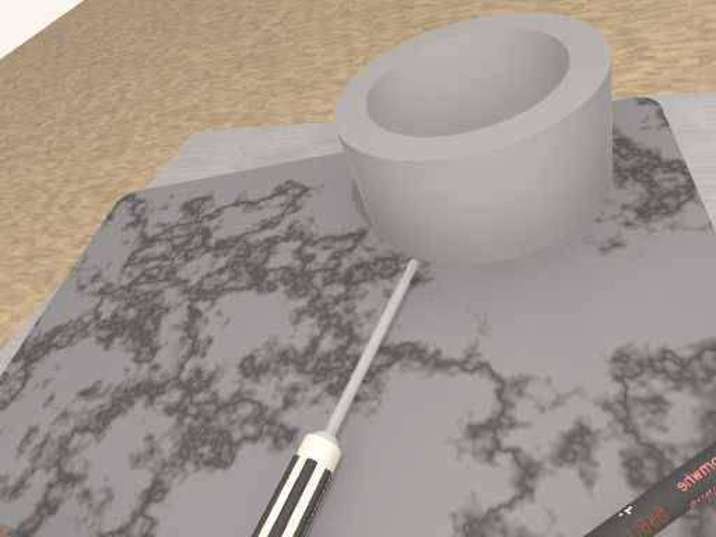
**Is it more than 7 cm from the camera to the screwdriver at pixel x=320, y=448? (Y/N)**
Y

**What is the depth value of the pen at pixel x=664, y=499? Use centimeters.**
13.4 cm

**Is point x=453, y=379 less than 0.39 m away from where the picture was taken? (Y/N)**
Y

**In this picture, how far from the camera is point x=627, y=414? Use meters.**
0.159 m

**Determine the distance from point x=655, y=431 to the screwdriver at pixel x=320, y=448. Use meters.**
0.090 m

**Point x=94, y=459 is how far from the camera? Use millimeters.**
205 mm

